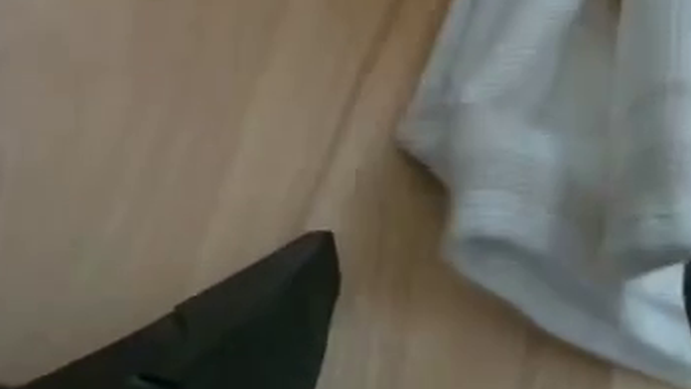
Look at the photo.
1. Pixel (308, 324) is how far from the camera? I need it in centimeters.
About 9.4 cm.
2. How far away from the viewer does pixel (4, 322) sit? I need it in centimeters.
Its depth is about 9.8 cm.
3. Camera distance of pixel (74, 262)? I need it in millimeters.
Roughly 103 mm from the viewpoint.
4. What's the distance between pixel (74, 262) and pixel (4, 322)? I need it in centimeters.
Roughly 1.1 cm in a straight line.
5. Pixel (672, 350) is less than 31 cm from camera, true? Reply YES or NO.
YES
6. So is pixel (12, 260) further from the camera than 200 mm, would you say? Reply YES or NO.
NO
